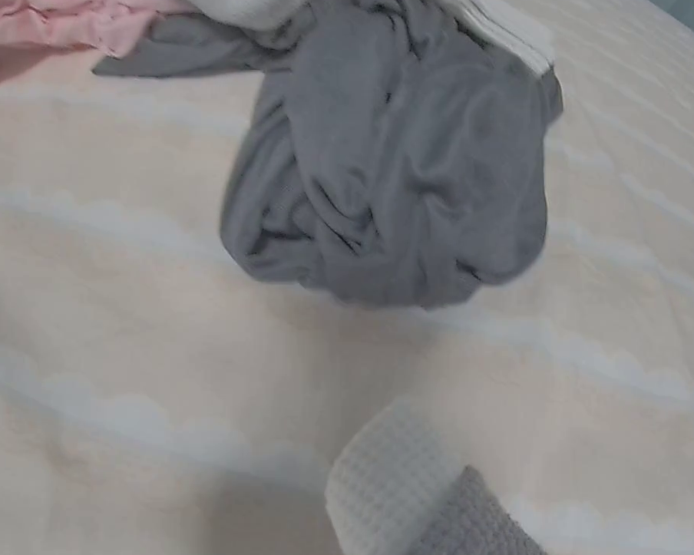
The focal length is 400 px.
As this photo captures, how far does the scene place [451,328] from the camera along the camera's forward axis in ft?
0.528

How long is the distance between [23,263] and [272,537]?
157 mm

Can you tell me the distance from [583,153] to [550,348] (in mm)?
167

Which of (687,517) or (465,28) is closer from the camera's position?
(687,517)

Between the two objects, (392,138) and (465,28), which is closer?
(392,138)

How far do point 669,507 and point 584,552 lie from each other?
57 mm

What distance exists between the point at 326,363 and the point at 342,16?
0.477 ft

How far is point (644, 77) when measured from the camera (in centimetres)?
37.2

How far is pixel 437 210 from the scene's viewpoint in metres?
0.143

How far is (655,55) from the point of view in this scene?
1.436 feet

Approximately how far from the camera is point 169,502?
11.3 centimetres

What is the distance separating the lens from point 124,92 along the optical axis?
218mm

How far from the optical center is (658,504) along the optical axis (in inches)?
5.06

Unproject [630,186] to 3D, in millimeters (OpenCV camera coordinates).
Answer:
(198, -73, 244)

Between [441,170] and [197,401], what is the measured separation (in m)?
0.117

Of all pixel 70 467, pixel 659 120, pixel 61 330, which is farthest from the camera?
pixel 659 120

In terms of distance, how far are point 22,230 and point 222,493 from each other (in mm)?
152

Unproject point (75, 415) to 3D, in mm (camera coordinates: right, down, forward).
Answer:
(-100, 45, 123)

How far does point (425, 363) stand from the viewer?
5.95 inches

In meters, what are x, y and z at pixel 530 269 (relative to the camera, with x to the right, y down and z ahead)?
(0.089, -0.006, 0.185)

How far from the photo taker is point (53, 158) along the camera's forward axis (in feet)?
0.608

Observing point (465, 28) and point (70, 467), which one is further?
point (465, 28)

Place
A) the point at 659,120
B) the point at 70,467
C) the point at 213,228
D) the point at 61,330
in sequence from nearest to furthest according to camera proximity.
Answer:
1. the point at 70,467
2. the point at 61,330
3. the point at 213,228
4. the point at 659,120
